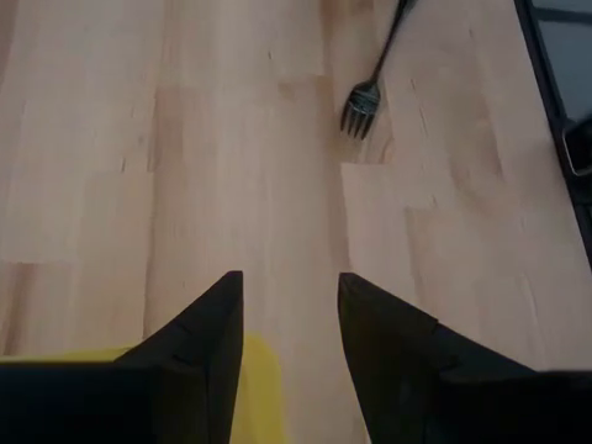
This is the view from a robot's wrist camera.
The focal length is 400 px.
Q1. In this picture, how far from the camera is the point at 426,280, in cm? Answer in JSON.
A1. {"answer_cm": 29.8}

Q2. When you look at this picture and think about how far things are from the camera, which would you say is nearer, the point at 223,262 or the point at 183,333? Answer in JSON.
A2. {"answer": "point at 183,333"}

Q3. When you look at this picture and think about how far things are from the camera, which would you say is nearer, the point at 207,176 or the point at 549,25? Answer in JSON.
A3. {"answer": "point at 207,176"}

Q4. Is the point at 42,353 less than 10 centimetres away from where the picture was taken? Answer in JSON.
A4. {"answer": false}

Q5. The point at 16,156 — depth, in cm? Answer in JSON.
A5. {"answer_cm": 25.9}

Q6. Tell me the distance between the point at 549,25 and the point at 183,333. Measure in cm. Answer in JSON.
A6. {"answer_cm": 49.7}

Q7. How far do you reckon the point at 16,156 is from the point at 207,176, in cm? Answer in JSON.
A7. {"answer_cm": 13.2}

